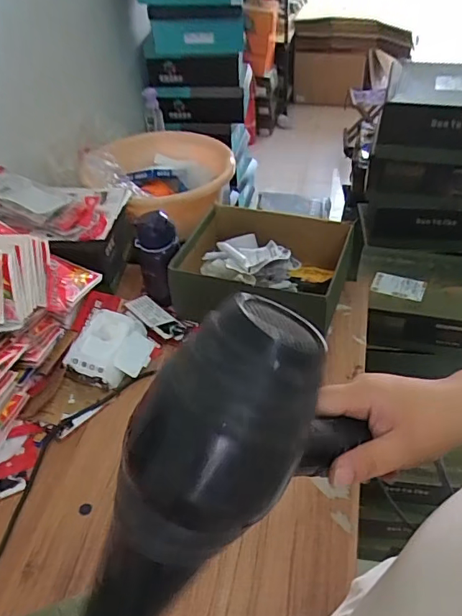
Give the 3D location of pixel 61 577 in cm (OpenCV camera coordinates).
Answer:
(-24.2, 38.5, 64.2)

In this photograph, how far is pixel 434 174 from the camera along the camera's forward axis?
1.230 metres

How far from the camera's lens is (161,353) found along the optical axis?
94.9 centimetres

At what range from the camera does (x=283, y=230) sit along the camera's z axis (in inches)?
43.79

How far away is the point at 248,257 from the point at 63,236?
0.387m

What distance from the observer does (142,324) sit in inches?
38.42

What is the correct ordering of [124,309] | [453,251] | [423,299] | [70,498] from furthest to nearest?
[453,251] > [423,299] > [124,309] > [70,498]

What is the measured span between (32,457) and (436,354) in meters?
0.947

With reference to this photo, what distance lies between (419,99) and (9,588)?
50.08 inches

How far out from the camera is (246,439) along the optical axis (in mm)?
208

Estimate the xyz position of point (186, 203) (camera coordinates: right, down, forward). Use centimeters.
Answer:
(-10.6, -24.9, 126.5)

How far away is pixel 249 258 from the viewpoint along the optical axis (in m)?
0.939

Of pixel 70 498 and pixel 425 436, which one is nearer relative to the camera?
pixel 425 436

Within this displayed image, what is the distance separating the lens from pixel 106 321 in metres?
0.940

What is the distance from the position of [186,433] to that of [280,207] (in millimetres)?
2099

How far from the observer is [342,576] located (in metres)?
0.610

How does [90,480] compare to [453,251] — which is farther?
[453,251]

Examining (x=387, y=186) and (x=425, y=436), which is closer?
(x=425, y=436)

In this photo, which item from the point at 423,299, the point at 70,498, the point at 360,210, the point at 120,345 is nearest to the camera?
the point at 70,498

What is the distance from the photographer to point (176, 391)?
0.708ft

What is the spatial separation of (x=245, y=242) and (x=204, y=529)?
83.8 cm

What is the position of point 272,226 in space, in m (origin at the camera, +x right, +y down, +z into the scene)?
(0.094, -0.173, 1.110)

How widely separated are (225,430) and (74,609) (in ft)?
0.748
